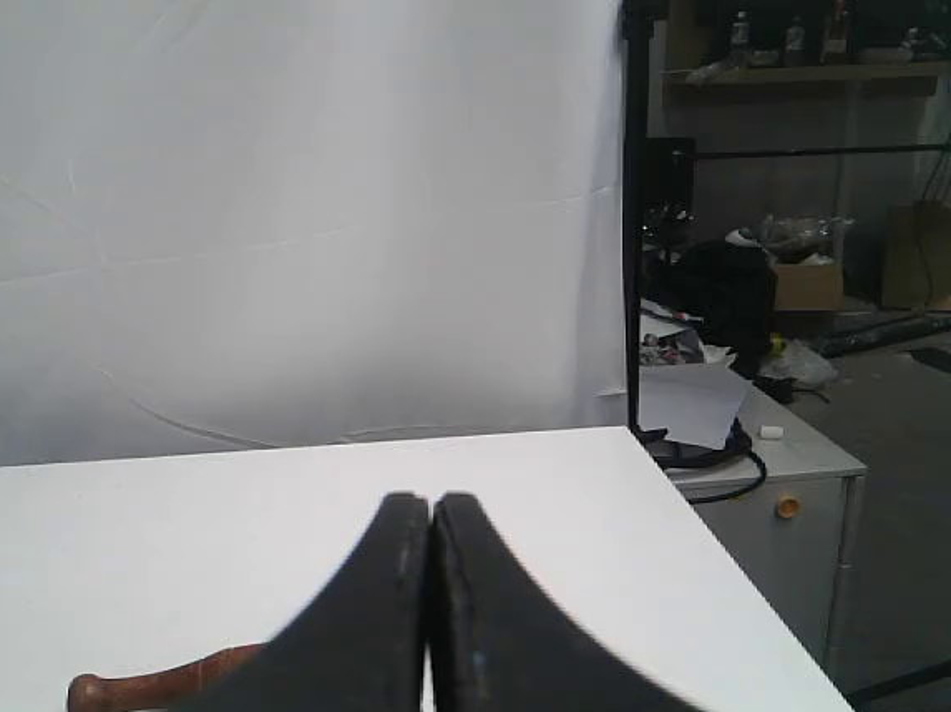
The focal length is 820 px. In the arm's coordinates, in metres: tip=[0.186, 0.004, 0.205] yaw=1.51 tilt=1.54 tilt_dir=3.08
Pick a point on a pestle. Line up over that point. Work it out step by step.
Pestle: pixel (155, 682)
Going straight down, the gripper lands: below the picture
Offset right in the picture ≈ -0.138 m
Offset up in the picture ≈ 0.227 m
Picture right, in the arm's axes = (cos(yaw), sin(yaw)) = (cos(1.51), sin(1.51)) = (0.061, 0.998)
Picture up, in the arm's axes = (-sin(yaw), cos(yaw)) = (-0.998, 0.061)
Move = offset right · picture right + offset up · picture up = -0.138 · (0.061, 0.998) + 0.227 · (-0.998, 0.061) = (-0.235, -0.124) m
New position = tip + move = (0.186, 0.004) + (-0.235, -0.124) = (-0.049, -0.120) m
Distance to move = √((-0.235)² + (-0.124)²) = 0.266 m
Lined up to begin with (within 0.02 m)? 0.266 ≥ 0.02, so no
